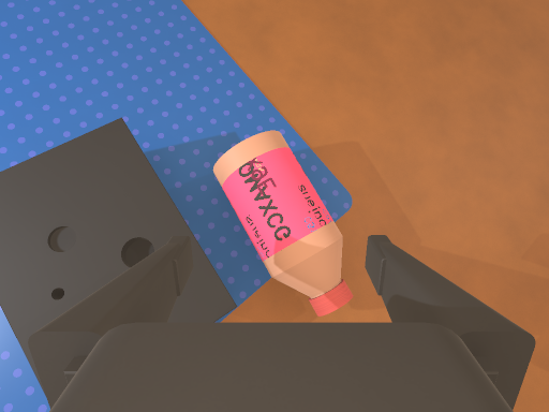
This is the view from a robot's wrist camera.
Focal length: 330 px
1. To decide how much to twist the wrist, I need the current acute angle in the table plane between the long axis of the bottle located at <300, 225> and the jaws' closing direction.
60°
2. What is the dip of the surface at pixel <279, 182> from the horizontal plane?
1°
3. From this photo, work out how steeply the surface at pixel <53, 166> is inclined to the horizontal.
0°
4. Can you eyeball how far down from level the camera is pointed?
73°
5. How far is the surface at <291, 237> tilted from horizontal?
21°
